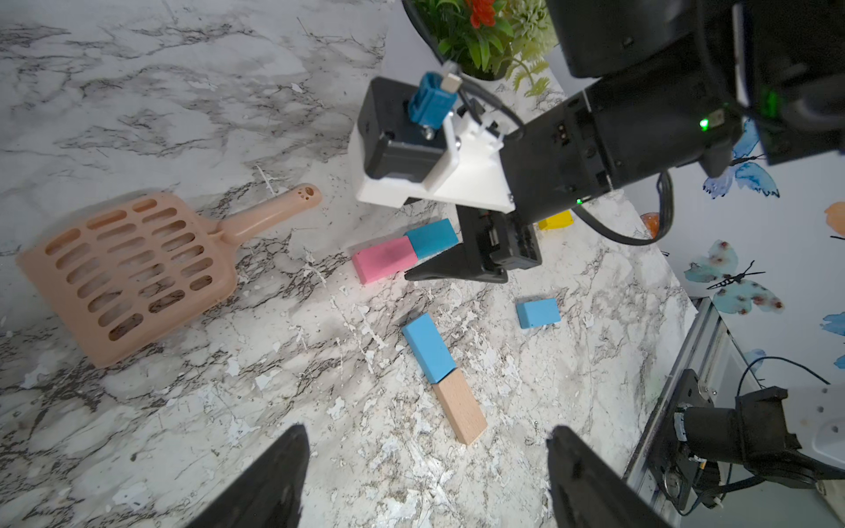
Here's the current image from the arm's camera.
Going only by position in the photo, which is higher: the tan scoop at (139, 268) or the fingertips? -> The tan scoop at (139, 268).
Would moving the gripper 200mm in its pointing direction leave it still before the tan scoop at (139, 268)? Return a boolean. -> False
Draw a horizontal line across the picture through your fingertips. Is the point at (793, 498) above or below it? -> Below.
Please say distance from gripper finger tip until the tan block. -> 204mm.
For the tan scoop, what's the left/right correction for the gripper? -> 194mm left.
